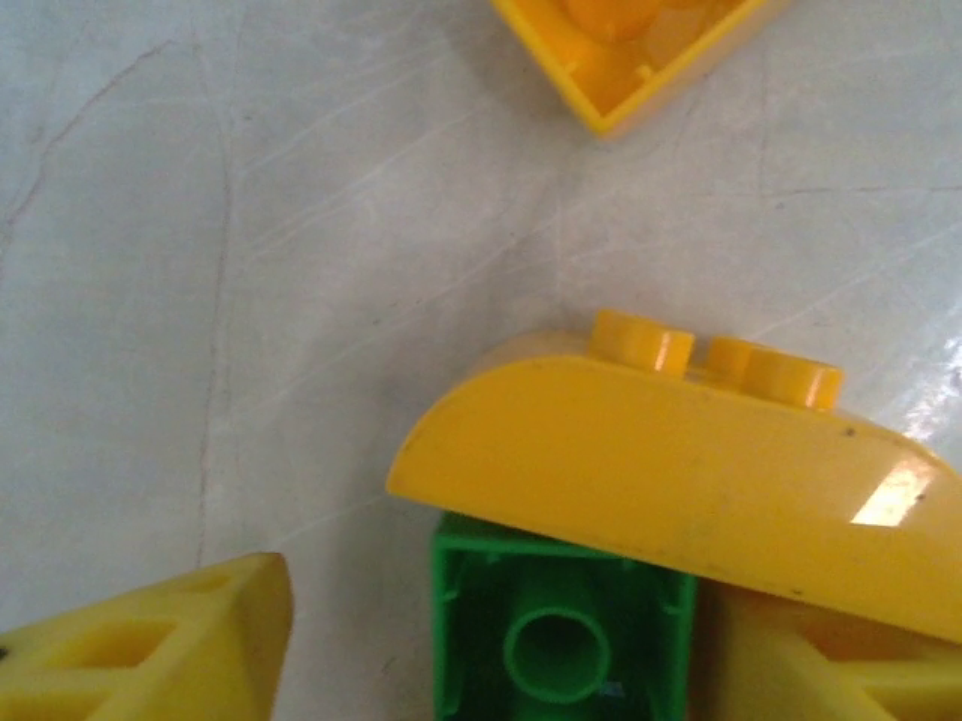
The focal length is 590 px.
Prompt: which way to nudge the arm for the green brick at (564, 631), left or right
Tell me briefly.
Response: Aligning the TCP with the green brick at (564, 631) requires a shift to the right.

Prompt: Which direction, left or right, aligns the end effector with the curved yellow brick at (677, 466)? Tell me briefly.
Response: Horizontally, the curved yellow brick at (677, 466) is offset from the gripper to the right.

